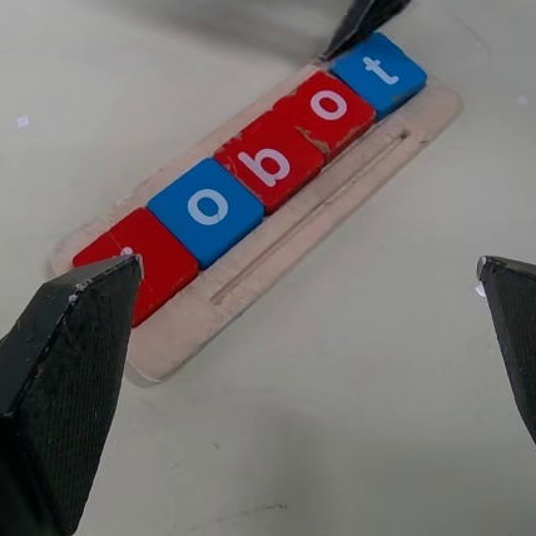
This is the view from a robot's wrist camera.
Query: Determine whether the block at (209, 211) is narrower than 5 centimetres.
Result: yes
